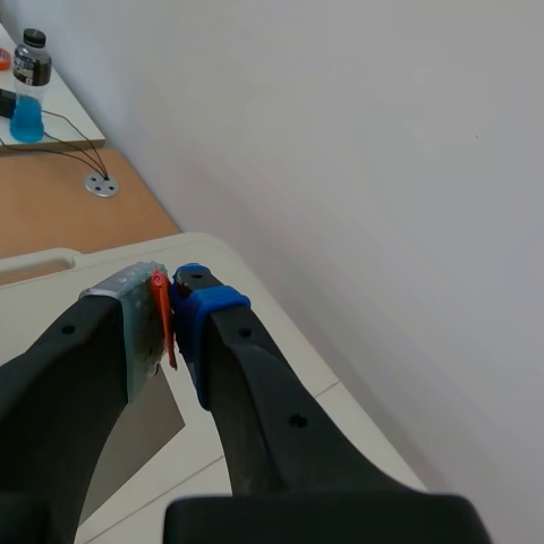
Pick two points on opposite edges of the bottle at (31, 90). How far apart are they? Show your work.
Actual span ≈ 22.6 cm
Edges: (29, 142), (34, 29)
Span in pixels = √((34 - 29)² + (142 - 29)²) = 113 px
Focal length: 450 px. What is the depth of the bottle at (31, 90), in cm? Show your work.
Distance = focal length × actual span / span in pixels = 450 × 22.6 / 113 = 90.0 cm
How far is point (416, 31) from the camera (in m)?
0.505
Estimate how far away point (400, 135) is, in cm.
55.0
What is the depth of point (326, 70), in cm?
60.4
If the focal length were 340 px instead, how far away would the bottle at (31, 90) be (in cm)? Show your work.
Distance = focal length × actual span / span in pixels = 340 × 22.6 / 113 = 68.0 cm
